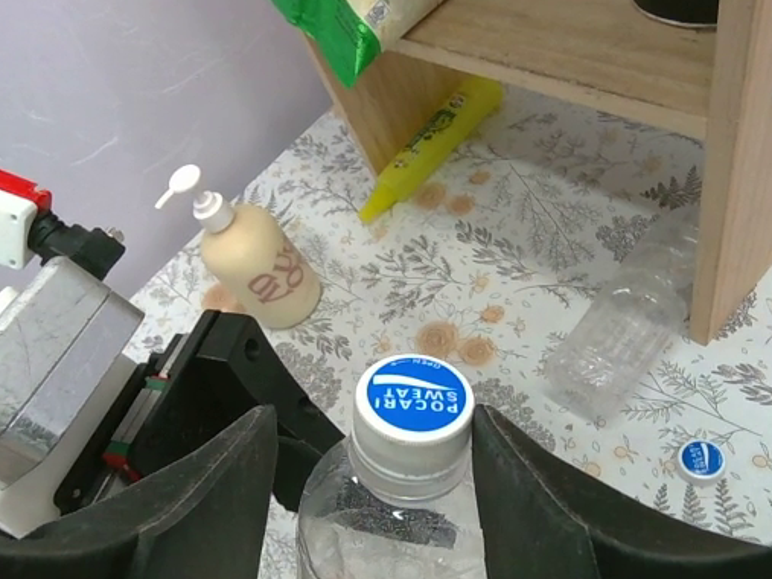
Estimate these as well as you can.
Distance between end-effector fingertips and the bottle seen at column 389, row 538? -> Approximately 3.5 cm
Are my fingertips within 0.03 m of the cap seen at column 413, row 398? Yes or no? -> Yes
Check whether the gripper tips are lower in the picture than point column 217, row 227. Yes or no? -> Yes
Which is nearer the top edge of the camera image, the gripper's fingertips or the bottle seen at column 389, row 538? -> The gripper's fingertips
